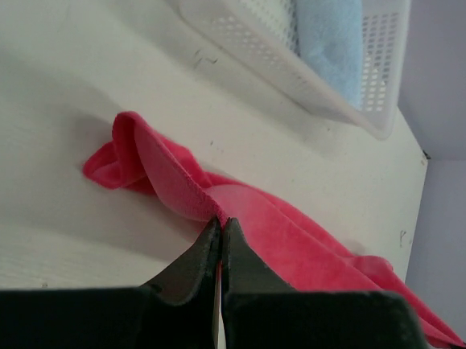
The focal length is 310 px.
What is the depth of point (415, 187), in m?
0.847
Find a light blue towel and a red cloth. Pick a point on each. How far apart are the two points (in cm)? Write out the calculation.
Light blue towel: at (329, 1), depth ≈ 39.2 cm
Red cloth: at (127, 161), depth ≈ 25.3 cm
Offset across the image ≈ 28.8 cm
Depth offset = 39.2 − 25.3 = 13.9 cm
Total distance = √(offset across the image² + depth offset²) = √(28.8² + 13.9²) = 32.0 cm
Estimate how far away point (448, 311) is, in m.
0.782
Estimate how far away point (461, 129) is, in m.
0.770
